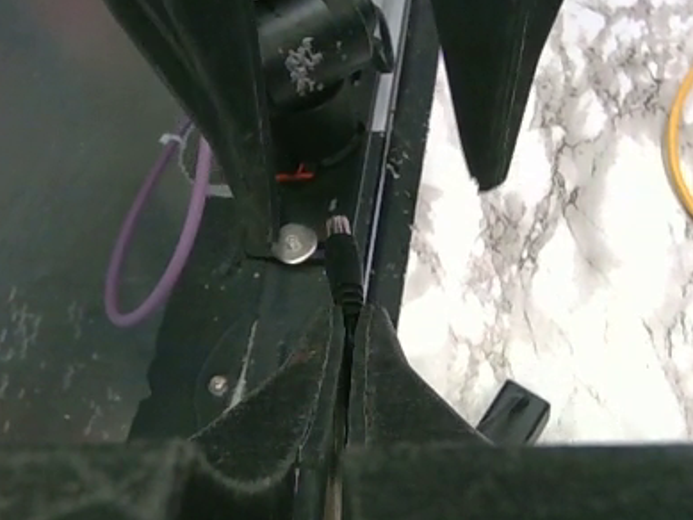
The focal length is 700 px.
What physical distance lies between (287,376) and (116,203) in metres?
0.438

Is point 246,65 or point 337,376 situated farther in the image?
point 246,65

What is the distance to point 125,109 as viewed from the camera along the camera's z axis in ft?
1.827

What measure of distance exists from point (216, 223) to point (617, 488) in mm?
464

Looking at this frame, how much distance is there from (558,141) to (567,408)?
7.30 inches

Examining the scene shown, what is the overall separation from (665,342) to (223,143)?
31.7cm

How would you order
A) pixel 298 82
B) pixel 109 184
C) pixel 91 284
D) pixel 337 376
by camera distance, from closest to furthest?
1. pixel 337 376
2. pixel 298 82
3. pixel 91 284
4. pixel 109 184

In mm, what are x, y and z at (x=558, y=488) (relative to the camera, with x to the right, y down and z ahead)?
(10, 11, 33)

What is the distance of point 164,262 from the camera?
47.7cm

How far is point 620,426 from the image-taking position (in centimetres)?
36.9

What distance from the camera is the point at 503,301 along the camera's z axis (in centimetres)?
41.8

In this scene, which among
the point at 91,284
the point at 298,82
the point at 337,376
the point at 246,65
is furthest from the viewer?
the point at 91,284

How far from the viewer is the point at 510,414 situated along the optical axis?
37.1 centimetres

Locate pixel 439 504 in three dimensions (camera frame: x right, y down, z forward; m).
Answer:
(0.004, 0.011, 0.033)

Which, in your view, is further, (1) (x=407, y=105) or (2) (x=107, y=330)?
(1) (x=407, y=105)

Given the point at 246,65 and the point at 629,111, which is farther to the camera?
the point at 629,111

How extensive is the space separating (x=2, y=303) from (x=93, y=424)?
4.81 inches

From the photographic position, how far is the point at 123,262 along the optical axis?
482mm

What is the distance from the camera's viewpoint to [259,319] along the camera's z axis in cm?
44.1

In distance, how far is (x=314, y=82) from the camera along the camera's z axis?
0.393 m

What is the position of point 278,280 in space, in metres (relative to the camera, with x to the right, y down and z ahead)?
(-0.043, 0.013, 0.453)

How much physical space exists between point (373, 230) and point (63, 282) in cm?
21.4

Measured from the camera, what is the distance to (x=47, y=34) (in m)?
0.622
